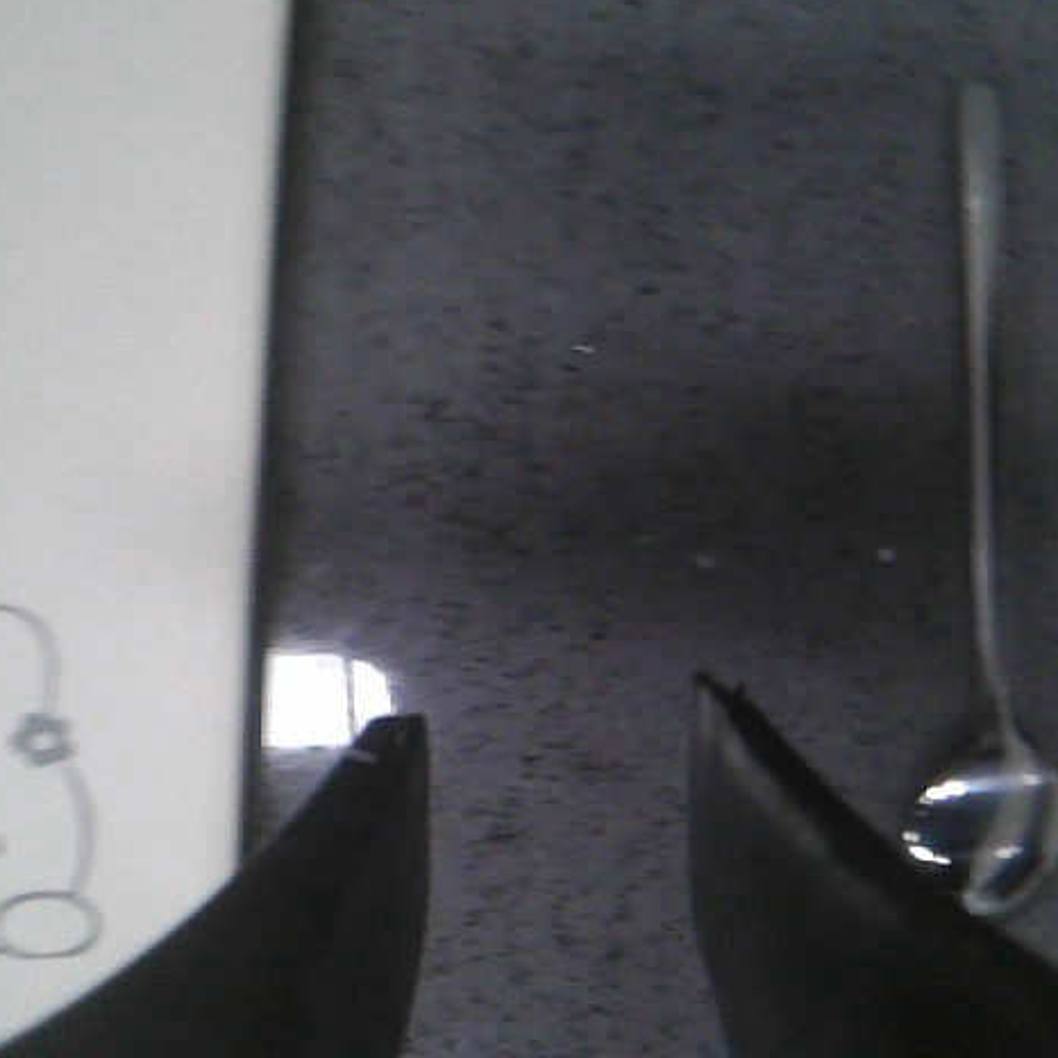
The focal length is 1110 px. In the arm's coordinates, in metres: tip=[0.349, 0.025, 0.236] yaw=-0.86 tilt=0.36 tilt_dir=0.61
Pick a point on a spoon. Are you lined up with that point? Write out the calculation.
Spoon: at (988, 829)
Where the gripper would land: (547, 637)
Gap right in the image ≈ 0.095 m
Gap up in the image ≈ -0.046 m
Image right, in the arm's axes = (cos(yaw), sin(yaw)) = (cos(-0.86), sin(-0.86)) = (0.652, -0.758)
Image up, in the arm's axes = (-sin(yaw), cos(yaw)) = (0.758, 0.652)
Move = gap right · image right + gap up · image up = 0.095 · (0.652, -0.758) + (-0.046) · (0.758, 0.652) = (0.027, -0.102) m
Goal = tip + move = (0.349, 0.025) + (0.027, -0.102) = (0.376, -0.077) m
Length of the move = √(0.027² + (-0.102)²) = 0.106 m
Lined up (within 0.02 m)? 0.106 ≥ 0.02, so no
